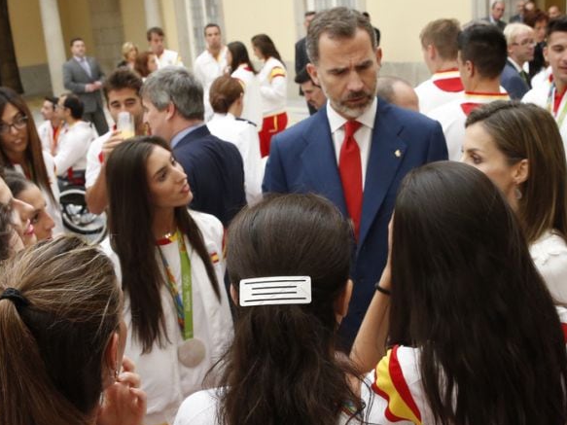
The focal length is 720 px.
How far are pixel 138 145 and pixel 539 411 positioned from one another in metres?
1.66

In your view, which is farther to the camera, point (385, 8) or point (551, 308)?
point (385, 8)

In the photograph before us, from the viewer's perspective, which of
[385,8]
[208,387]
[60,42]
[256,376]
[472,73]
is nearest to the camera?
[256,376]

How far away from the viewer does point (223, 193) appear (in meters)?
3.49

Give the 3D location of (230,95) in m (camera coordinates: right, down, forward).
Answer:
(-0.38, -0.82, 5.07)

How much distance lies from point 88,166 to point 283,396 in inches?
137

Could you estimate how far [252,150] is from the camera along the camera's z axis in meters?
5.05

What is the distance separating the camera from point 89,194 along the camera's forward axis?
3862 mm

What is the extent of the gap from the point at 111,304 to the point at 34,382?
0.76 ft

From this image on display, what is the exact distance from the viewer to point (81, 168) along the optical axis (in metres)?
6.94

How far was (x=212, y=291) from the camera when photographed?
8.44ft

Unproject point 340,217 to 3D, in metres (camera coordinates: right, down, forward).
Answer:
(0.13, 0.01, 1.63)

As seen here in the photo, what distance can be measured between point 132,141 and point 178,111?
1.04 m

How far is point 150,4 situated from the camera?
57.6ft

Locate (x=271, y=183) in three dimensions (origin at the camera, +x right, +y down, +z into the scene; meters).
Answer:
(-0.05, -0.12, 2.88)

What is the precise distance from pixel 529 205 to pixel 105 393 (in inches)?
55.3

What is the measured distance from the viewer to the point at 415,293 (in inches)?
60.6

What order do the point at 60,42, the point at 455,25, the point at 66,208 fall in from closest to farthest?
the point at 455,25
the point at 66,208
the point at 60,42

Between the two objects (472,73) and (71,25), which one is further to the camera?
(71,25)

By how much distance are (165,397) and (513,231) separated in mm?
1398

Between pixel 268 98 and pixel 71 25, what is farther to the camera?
pixel 71 25

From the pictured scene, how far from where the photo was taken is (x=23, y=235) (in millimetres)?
2360

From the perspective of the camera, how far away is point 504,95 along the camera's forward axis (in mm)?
4145
